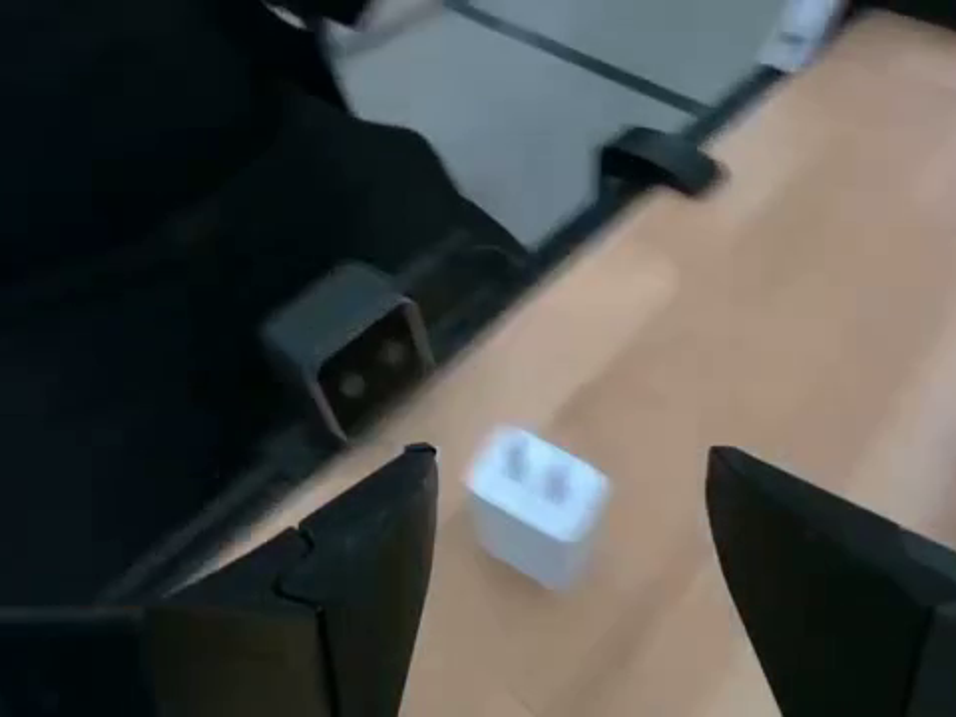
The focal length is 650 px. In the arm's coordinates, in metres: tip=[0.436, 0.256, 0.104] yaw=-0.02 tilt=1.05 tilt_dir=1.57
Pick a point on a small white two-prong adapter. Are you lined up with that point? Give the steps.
Small white two-prong adapter: at (538, 506)
Spot straight below the gripper: (555, 645)
Gap right in the image ~ -0.004 m
Gap up in the image ~ 0.022 m
Image right, in the arm's axes = (cos(yaw), sin(yaw)) = (cos(-0.02), sin(-0.02)) = (1.000, -0.020)
Image up, in the arm's axes = (-sin(yaw), cos(yaw)) = (0.020, 1.000)
Move = gap right * image right + gap up * image up = -0.004 * (1.000, -0.020) + 0.022 * (0.020, 1.000) = (-0.004, 0.022) m
Goal = tip + move = (0.436, 0.256) + (-0.004, 0.022) = (0.432, 0.278) m
Distance to move = sqrt((-0.004)**2 + 0.022**2) = 0.022 m
Lined up (within 0.02 m)? 0.022 >= 0.02, so no
